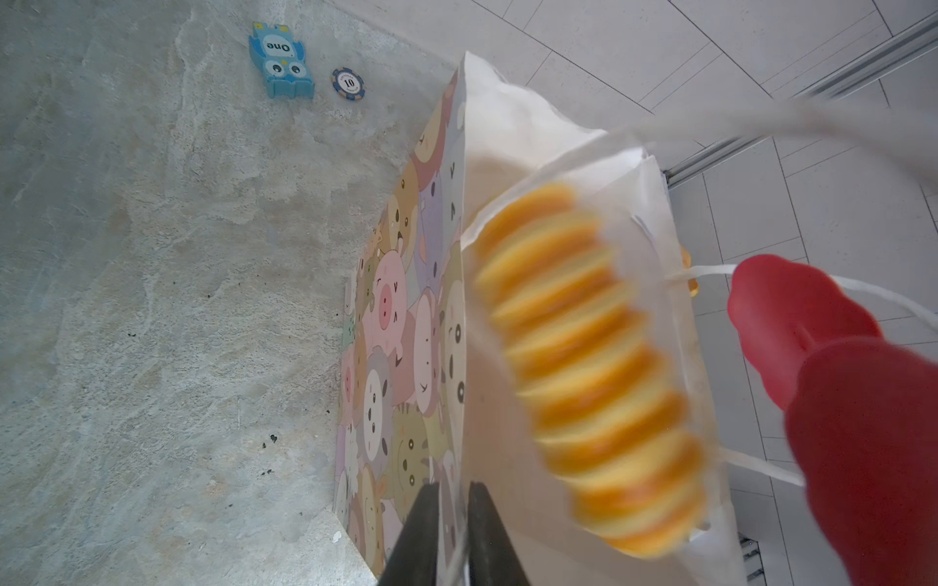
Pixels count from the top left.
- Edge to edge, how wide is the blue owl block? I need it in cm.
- 5.1 centimetres, roughly.
